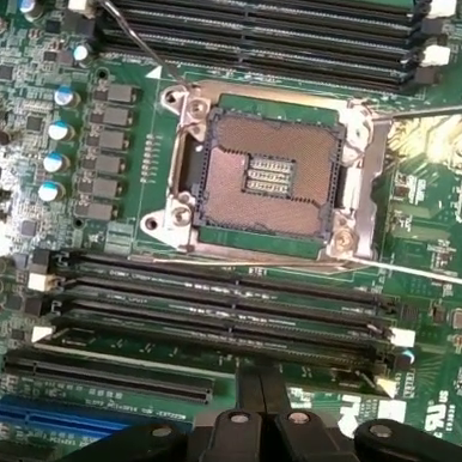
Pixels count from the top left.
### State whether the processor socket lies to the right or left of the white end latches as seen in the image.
left

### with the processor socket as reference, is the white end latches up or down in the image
down

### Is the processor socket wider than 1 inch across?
yes

